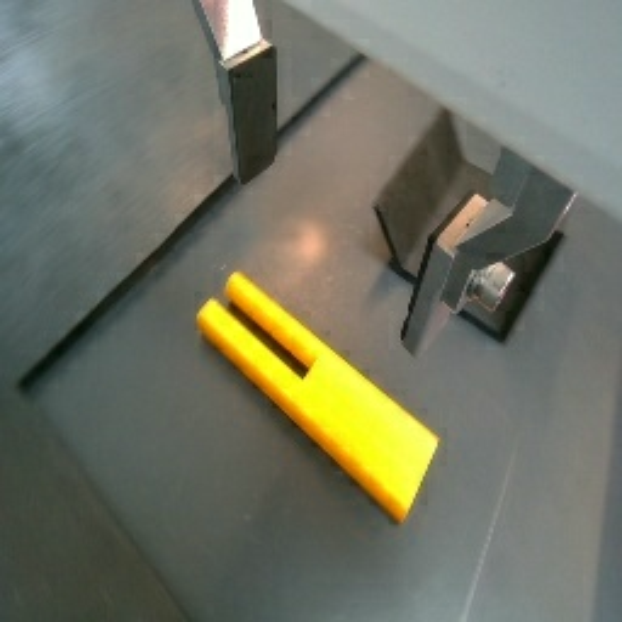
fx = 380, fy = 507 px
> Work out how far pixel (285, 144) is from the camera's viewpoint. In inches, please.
13.8in
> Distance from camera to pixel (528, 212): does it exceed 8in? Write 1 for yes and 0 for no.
0
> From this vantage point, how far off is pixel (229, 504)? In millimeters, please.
202mm
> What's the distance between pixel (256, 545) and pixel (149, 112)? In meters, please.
0.235m
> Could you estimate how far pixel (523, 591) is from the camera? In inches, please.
7.2in
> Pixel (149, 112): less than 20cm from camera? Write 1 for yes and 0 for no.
0
